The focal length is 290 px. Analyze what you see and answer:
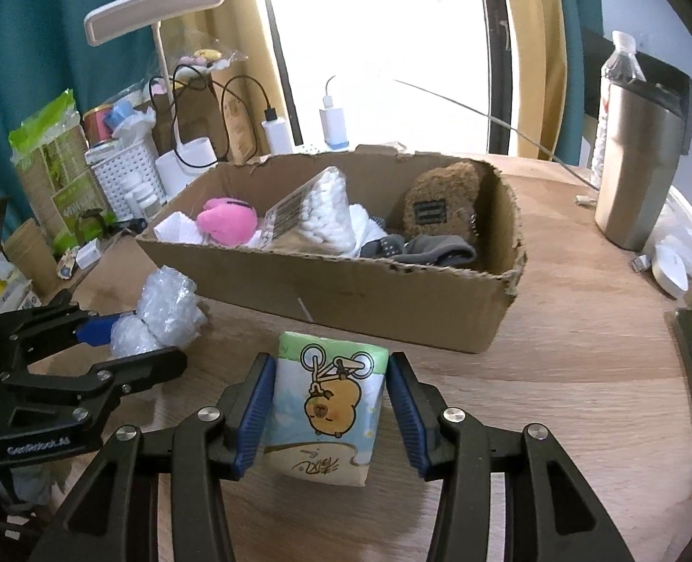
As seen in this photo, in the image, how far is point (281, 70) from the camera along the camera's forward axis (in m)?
0.58

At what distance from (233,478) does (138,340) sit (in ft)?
0.37

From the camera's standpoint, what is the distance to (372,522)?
4.00 inches

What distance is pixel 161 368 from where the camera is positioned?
0.413ft

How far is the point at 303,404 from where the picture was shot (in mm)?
104

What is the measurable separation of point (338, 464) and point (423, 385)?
0.04m

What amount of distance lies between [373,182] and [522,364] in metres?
0.18

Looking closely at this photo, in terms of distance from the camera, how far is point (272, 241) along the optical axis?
7.79 inches

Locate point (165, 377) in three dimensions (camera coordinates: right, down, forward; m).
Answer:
(-0.096, 0.052, 0.128)

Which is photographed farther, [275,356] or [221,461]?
[275,356]

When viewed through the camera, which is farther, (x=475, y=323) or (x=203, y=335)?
(x=203, y=335)

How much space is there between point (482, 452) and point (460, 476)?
0.01m

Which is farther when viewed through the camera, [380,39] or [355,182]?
[380,39]

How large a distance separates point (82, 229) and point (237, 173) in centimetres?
30.0

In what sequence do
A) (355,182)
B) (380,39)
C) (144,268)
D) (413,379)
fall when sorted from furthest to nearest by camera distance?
1. (380,39)
2. (144,268)
3. (355,182)
4. (413,379)

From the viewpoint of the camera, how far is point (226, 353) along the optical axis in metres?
0.18

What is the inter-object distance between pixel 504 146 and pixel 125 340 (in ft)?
4.38

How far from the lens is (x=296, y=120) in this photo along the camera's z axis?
2.249 feet

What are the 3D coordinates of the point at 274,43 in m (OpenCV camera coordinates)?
(-0.167, -0.588, 0.529)

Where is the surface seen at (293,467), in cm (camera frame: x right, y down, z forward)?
(-1.9, 7.1, 9.3)

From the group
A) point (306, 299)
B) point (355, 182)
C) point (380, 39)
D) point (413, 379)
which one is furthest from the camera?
point (380, 39)

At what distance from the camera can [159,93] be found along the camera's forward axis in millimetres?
347

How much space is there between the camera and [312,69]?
3.104 feet
